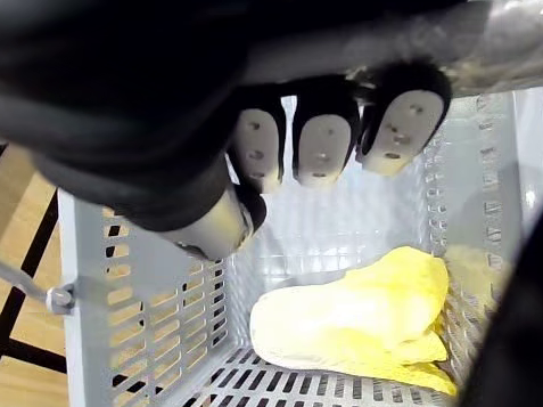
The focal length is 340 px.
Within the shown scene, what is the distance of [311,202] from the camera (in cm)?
35.3

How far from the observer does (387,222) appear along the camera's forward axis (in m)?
0.328

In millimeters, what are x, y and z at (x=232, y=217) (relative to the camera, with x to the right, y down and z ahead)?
(-11, 4, 96)

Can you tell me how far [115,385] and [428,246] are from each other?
0.884 feet

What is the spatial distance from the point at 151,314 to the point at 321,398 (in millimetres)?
143

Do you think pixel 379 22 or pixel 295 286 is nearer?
pixel 379 22

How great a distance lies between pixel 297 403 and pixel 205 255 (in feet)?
0.686

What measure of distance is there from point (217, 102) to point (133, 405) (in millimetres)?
252

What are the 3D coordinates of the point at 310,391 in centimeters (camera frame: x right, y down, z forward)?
(3.0, 14.5, 27.1)

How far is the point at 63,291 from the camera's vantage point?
0.668 ft

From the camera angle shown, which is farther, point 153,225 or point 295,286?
point 295,286

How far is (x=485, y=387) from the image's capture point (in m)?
0.135

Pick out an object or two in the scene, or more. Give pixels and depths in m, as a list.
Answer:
- yellow cabbage [354, 322]: 0.291 m

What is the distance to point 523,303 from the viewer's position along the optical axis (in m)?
0.112

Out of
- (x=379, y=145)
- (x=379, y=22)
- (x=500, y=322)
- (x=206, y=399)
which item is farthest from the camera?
(x=206, y=399)

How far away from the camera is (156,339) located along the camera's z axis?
26.8cm

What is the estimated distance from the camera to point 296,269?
1.157 ft

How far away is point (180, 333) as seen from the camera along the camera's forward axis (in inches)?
11.53
